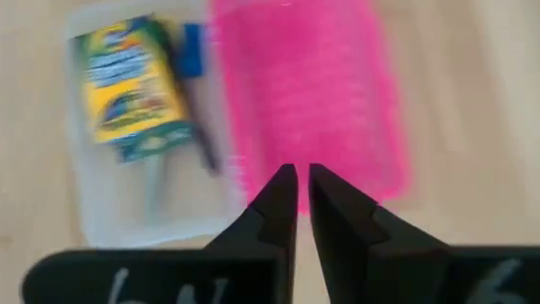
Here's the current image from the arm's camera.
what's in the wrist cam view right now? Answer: A blurry view past a black gripper of a clear bin holding a yellow and green crayon box and a few other items, next to a bright pink bin on a light tabletop.
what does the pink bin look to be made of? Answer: Translucent plastic
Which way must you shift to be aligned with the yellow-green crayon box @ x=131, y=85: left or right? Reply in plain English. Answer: The yellow-green crayon box @ x=131, y=85? left.
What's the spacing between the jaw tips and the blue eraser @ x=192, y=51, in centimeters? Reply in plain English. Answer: About 22.7cm straight-line.
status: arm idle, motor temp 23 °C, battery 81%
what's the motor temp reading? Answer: The motor temp is 23 °C.
